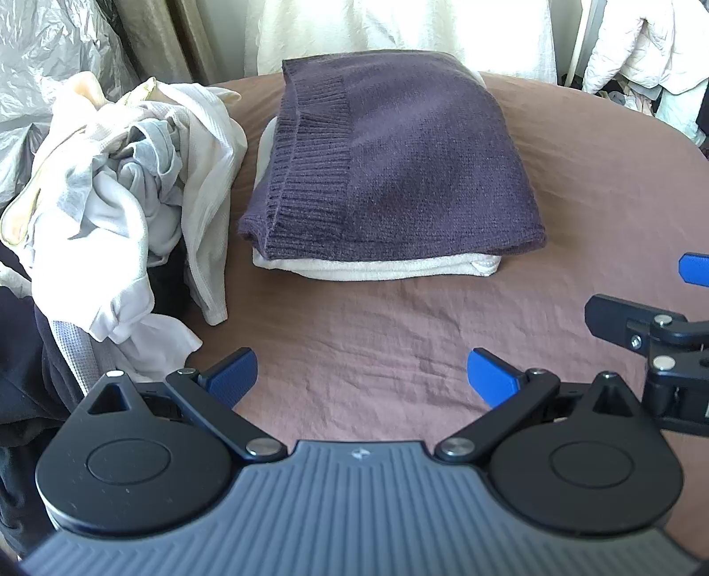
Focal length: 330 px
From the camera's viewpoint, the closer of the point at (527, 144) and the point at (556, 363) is the point at (556, 363).
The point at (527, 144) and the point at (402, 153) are 0.374 m apart.
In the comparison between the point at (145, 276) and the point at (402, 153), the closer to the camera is the point at (145, 276).
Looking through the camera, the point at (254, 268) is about 0.370 m away.
